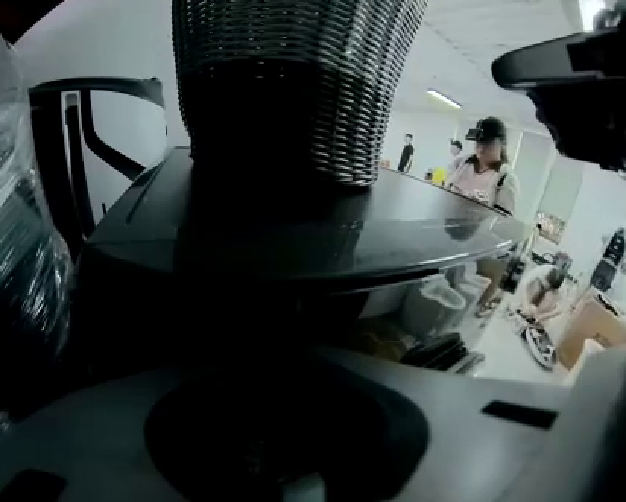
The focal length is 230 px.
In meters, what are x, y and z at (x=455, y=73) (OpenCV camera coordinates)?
(2.487, -2.810, 2.939)

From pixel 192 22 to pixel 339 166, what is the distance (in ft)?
0.870

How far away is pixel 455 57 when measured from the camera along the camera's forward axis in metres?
2.462

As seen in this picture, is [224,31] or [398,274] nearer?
[398,274]

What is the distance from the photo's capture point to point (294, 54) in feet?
0.622

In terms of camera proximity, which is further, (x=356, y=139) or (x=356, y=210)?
(x=356, y=139)

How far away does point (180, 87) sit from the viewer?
0.772 feet

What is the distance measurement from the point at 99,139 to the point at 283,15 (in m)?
0.832

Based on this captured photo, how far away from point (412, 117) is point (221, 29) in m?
5.775

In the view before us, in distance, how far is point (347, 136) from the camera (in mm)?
259

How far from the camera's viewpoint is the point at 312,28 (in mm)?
179

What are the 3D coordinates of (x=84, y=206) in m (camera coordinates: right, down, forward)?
(-0.855, -0.149, 0.599)

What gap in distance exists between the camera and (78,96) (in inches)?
16.86

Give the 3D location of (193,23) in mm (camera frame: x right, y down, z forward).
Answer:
(-135, -276, 175)

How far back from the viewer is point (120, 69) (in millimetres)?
733

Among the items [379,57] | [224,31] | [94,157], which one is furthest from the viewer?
[94,157]

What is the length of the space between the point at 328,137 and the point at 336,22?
0.439ft

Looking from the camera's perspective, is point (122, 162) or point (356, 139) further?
point (122, 162)

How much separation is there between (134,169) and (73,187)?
0.253 meters

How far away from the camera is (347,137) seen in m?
0.260

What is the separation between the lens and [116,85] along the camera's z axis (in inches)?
19.80

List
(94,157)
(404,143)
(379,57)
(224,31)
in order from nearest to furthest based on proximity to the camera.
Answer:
(224,31)
(379,57)
(94,157)
(404,143)

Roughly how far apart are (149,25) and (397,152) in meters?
5.052
